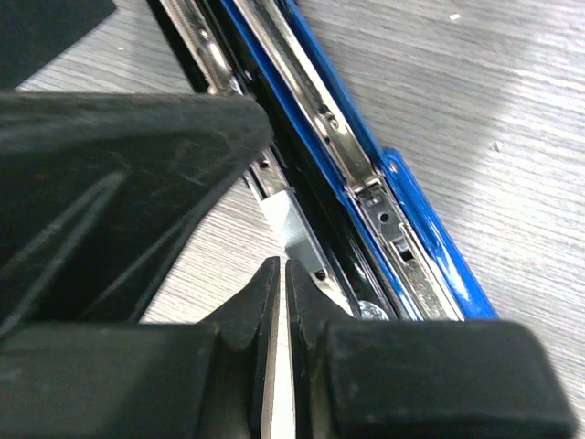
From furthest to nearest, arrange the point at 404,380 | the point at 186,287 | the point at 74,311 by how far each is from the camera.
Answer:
the point at 186,287 → the point at 74,311 → the point at 404,380

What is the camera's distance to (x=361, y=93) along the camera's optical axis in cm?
15.8

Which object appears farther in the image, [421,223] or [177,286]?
[177,286]

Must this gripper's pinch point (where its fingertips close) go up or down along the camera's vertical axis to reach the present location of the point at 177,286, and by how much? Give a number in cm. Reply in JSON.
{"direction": "down", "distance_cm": 2.1}

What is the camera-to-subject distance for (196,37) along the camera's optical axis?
0.491ft

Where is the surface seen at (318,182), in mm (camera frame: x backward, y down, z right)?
(-154, -18, 13)

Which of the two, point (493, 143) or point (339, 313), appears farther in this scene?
point (493, 143)

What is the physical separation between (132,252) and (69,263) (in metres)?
0.014

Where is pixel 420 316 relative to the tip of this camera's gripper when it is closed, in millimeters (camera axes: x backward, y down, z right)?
(-2, 22, 59)

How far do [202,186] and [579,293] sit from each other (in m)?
0.169

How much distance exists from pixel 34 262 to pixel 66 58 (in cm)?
18.9

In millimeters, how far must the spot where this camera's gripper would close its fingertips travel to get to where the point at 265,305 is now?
53

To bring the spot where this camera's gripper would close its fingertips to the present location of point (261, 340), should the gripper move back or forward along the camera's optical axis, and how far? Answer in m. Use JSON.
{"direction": "back", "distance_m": 0.061}

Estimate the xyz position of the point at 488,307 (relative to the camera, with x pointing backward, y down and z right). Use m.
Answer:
(-0.164, 0.039, 0.093)

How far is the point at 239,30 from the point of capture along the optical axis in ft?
0.462

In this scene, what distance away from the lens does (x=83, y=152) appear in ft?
0.184

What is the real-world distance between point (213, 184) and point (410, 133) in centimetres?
10.8

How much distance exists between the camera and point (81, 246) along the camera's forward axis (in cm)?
6.4

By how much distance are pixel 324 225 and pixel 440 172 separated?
0.056 m

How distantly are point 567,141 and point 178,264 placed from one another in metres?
0.199

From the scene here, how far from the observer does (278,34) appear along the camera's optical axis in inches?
5.51

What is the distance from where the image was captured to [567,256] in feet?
0.500

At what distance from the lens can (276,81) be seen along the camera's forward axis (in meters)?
0.144

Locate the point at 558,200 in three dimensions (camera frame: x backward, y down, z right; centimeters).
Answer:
(-14.8, -1.0, 11.3)

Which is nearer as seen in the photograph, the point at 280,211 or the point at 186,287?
the point at 280,211

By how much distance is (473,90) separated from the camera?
14.5 centimetres

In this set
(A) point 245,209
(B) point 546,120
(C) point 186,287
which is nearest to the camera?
(B) point 546,120
